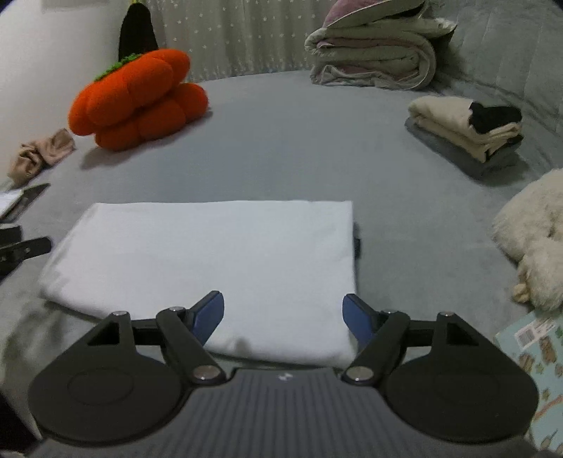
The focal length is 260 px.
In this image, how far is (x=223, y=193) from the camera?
342mm

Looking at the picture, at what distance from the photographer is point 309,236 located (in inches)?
8.98

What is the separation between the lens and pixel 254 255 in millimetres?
221

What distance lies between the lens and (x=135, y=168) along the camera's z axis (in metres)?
0.45

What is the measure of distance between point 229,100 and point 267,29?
1.58m

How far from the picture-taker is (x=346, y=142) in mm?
423

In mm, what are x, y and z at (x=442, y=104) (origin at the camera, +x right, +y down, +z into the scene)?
(257, -212, 327)

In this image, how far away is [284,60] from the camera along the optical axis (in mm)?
1880

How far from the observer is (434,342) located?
6.4 cm

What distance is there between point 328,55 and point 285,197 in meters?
0.76

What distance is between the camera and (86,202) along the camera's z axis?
1.281ft

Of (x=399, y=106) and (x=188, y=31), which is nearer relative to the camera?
(x=399, y=106)

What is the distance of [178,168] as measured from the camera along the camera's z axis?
0.42 m

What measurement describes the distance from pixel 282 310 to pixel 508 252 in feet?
0.74

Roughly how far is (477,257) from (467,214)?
86 millimetres

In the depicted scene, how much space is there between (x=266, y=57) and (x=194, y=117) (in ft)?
5.86

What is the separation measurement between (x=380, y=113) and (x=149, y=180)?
0.52 m

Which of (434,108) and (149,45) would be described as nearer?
(434,108)

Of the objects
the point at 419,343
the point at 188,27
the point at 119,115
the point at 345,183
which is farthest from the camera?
the point at 188,27

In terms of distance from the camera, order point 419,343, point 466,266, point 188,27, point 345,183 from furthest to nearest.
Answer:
point 188,27
point 345,183
point 466,266
point 419,343

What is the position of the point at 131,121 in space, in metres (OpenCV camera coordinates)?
(-0.345, -0.257, 0.476)

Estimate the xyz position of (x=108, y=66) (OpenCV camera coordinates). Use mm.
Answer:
(-1484, -1430, 1479)

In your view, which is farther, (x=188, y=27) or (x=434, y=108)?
(x=188, y=27)
